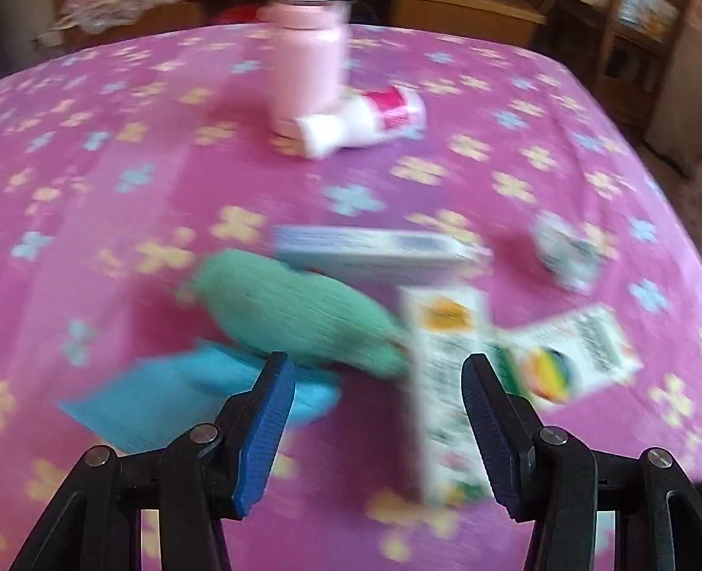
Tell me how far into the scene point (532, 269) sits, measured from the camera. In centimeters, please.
26.7 centimeters.
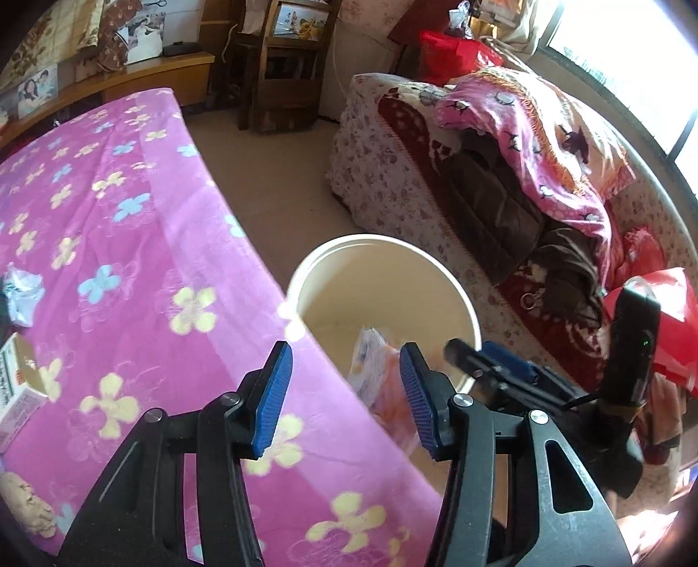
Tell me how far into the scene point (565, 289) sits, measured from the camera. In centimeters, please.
41.0 centimeters.
